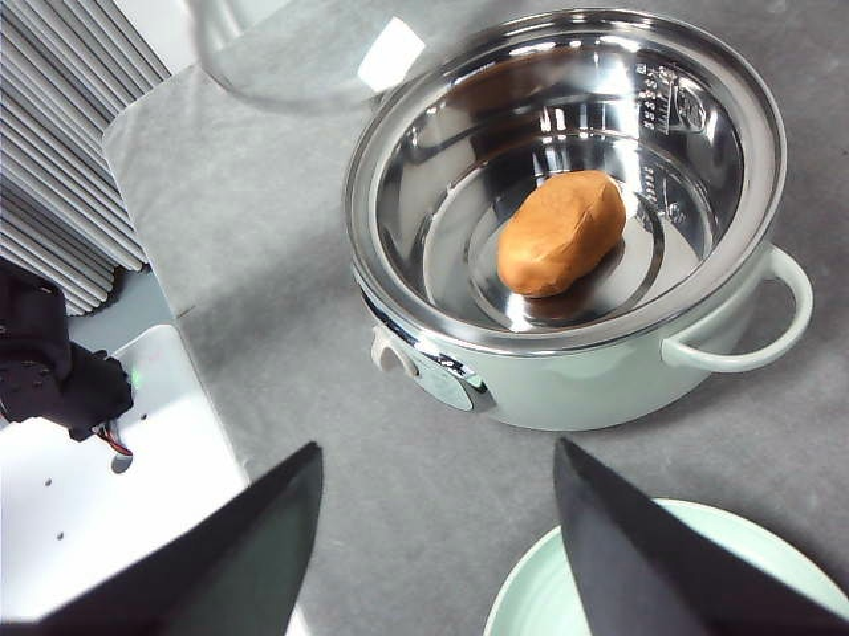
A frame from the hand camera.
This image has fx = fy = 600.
the potato depth value ... 35 centimeters
the green plate camera distance ... 35 centimeters
the potato end-to-end length ... 9 centimeters
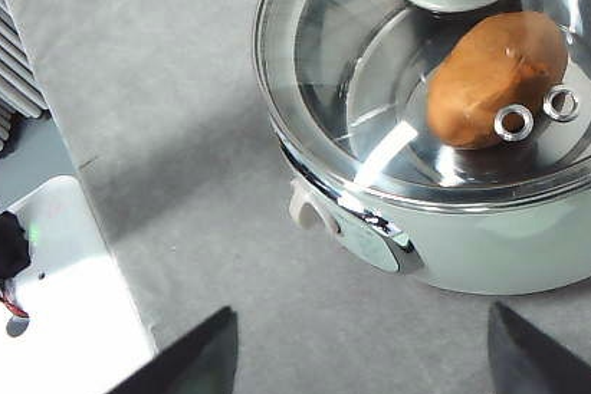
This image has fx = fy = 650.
the potato depth value ... 35 centimeters
